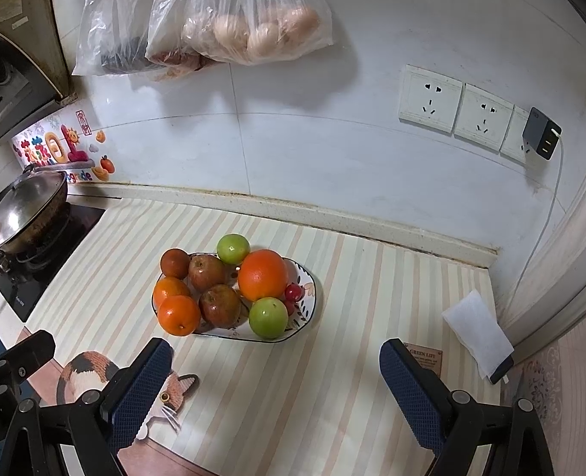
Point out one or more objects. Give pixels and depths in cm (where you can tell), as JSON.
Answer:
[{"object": "patterned plate", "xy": [311, 306], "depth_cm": 38.9}, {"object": "charger", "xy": [542, 132]}, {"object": "white cloth", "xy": [477, 333], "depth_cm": 35.1}]

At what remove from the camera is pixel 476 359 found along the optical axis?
1.063ft

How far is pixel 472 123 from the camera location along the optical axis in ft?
0.985

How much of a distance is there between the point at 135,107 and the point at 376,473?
2.531 ft

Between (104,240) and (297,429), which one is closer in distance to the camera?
(297,429)

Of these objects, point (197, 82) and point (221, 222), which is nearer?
point (197, 82)

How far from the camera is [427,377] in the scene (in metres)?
0.079

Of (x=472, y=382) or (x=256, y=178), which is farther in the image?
(x=256, y=178)

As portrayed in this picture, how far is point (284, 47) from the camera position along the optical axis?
0.256 m

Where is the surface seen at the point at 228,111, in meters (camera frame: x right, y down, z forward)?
(-0.108, -0.225, 0.419)

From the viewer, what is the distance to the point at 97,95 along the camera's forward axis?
42.2 cm

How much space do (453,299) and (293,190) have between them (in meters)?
0.372

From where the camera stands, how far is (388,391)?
0.315 meters

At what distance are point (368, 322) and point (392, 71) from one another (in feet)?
1.250

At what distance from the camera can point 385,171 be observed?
423mm

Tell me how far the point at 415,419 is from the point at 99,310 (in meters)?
0.544

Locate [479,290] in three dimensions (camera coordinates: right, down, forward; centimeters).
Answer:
(37.7, 9.3, 42.8)

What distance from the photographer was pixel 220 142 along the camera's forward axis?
0.472 meters
